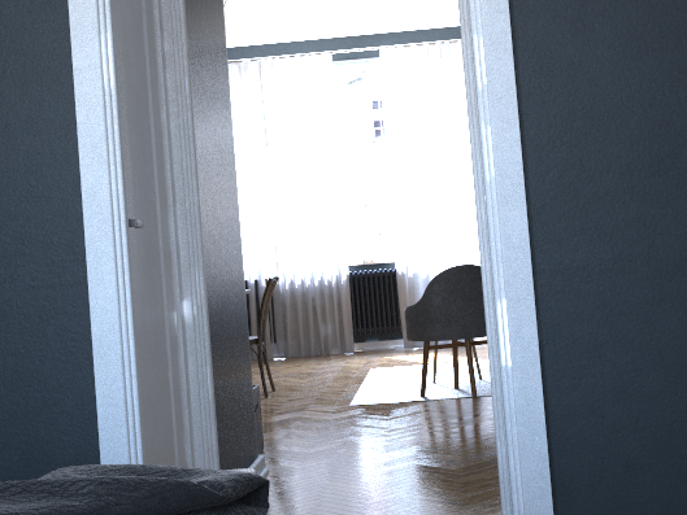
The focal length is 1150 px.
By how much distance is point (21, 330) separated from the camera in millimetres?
3143

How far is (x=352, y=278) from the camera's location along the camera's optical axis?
418 inches

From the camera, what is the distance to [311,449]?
18.8ft

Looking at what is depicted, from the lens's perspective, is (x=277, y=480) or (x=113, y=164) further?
(x=277, y=480)

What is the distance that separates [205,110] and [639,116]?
2.13 metres

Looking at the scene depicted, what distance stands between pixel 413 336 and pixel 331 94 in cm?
394

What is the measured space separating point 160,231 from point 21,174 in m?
0.78

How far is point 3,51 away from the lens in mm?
3134

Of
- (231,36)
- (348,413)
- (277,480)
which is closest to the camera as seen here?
(277,480)

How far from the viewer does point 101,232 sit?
10.1 feet

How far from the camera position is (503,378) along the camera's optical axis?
9.93 ft

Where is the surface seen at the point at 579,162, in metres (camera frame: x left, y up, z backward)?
(-0.62, 0.25, -3.00)

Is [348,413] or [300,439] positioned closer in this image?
[300,439]

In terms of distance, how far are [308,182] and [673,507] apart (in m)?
7.79

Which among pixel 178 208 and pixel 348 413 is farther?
pixel 348 413

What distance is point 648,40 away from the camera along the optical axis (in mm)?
2979

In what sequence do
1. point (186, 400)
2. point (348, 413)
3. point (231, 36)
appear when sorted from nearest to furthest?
point (186, 400)
point (348, 413)
point (231, 36)

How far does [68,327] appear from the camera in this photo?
3131 millimetres

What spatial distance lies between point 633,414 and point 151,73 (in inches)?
76.5

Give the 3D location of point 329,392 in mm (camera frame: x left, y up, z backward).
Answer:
(96, -915, -7900)

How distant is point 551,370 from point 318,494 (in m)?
1.89

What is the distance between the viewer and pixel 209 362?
13.3ft

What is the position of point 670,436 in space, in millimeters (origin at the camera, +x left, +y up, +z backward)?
(-848, -463, -2993)
